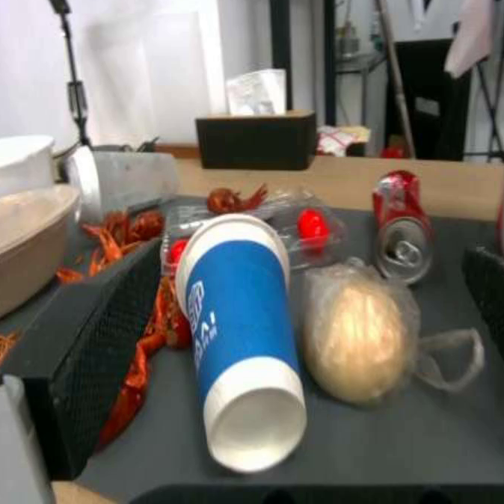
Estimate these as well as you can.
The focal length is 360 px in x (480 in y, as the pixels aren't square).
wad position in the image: (358,334)
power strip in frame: No.
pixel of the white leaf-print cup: Not visible.
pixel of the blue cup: (241,325)
